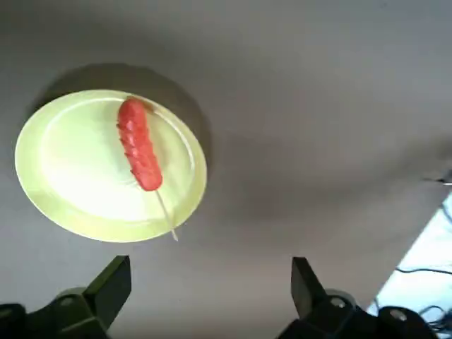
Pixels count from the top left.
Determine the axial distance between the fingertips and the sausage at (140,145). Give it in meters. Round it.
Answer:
About 0.11 meters along the axis.
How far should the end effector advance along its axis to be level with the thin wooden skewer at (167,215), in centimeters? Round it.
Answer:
Roughly 17 centimeters.
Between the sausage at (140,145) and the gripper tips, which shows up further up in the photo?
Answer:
In the photo, the sausage at (140,145) appears further up.
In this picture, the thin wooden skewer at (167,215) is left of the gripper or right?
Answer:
Left, no doubt.
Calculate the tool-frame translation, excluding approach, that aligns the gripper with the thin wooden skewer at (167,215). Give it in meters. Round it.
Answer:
It's 0.07 meters to the left and 0.02 meters down in the gripper's frame.
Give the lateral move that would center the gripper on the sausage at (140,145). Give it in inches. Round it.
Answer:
Probably 3 inches to the left.
